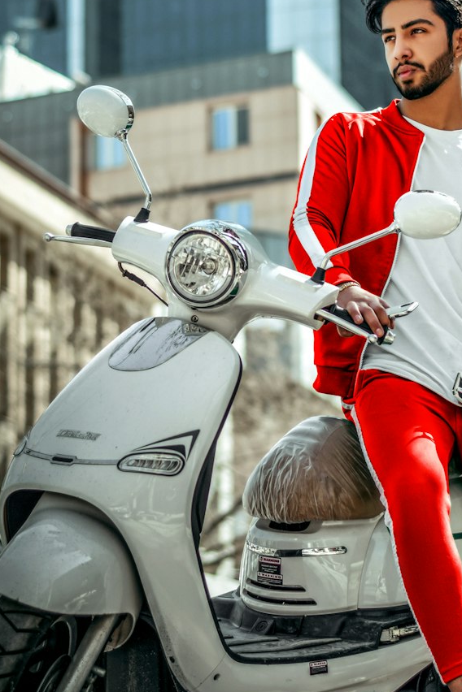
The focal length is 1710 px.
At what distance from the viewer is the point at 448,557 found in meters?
4.12

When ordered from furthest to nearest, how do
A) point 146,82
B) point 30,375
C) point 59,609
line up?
point 146,82 → point 30,375 → point 59,609

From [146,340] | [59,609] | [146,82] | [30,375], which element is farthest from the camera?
[146,82]

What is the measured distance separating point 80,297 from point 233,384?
30090 millimetres

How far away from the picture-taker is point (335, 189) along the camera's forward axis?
4.76 m

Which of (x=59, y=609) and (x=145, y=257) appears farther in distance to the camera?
(x=145, y=257)

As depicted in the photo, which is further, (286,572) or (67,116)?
(67,116)

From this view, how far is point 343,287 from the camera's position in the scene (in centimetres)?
428

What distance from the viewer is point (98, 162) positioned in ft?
220

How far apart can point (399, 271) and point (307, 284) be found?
56 centimetres

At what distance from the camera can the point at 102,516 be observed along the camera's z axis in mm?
4035

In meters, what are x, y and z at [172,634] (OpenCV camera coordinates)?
(-0.14, 0.67, 3.99)

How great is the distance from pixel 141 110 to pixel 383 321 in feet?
205

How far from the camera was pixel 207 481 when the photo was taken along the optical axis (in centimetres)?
421

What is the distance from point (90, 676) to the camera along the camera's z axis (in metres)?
3.89

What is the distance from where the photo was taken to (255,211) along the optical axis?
206ft

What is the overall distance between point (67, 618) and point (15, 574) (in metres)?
0.19

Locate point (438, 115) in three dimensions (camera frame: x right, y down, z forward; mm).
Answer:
(603, -672, 4943)

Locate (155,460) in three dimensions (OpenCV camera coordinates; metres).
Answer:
(-0.18, 0.27, 4.06)

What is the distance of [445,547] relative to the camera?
4.13m

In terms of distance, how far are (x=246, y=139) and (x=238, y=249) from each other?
59.1m

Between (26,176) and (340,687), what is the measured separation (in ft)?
140
